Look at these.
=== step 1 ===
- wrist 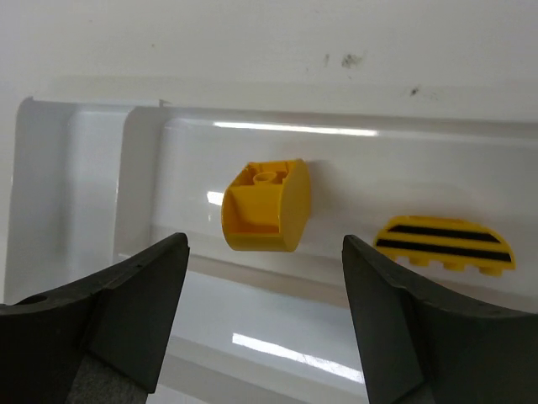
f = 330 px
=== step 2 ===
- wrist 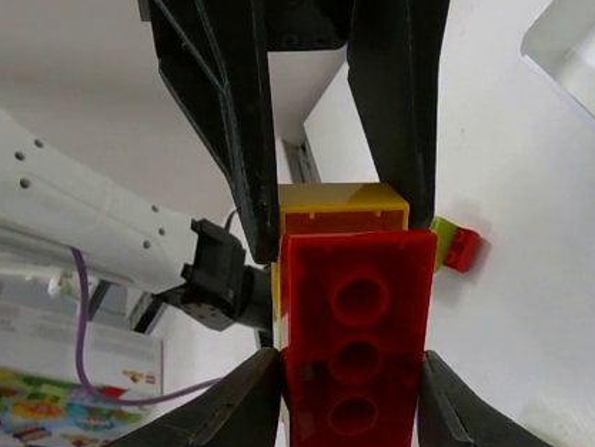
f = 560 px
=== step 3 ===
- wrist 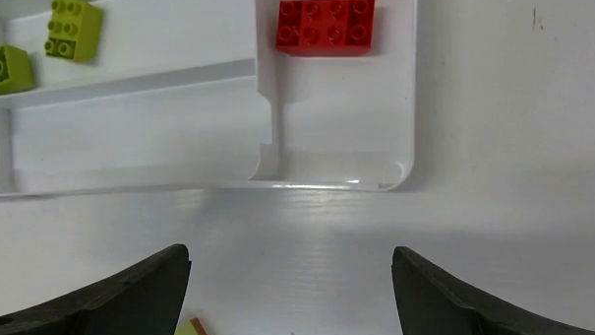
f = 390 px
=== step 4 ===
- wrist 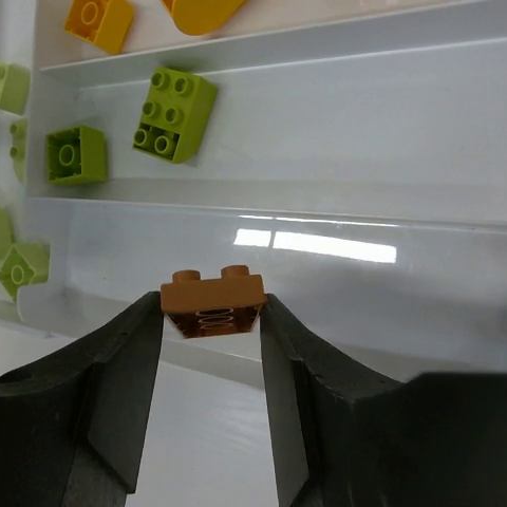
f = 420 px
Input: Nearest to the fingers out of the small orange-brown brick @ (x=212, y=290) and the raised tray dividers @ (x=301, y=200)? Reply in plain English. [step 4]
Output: The small orange-brown brick is the closer one.
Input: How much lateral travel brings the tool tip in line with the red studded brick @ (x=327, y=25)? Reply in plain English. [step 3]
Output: Probably 2.0 centimetres to the right.
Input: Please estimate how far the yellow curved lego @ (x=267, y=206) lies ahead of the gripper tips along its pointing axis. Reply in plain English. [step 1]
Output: 2.2 centimetres ahead.
